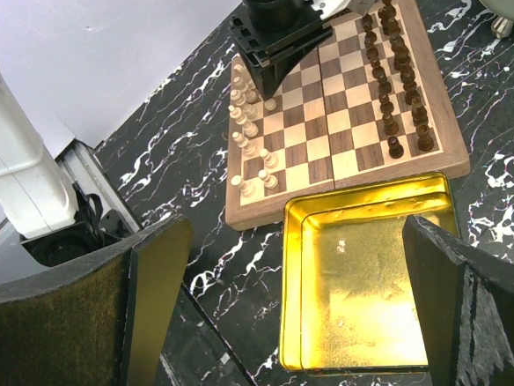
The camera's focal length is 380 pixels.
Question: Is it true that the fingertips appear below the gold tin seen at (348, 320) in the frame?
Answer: No

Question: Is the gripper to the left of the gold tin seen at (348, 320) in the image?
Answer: Yes

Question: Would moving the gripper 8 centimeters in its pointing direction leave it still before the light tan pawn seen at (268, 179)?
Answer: Yes

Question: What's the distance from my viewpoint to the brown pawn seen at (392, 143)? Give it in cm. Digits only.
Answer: 39.5

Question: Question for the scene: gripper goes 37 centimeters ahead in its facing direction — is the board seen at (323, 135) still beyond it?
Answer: No

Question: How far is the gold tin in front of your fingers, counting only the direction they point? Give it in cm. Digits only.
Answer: 5.2

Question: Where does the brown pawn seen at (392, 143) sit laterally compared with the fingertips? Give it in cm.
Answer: right by 9.1

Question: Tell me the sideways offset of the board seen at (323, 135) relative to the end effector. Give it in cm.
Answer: right by 2.2

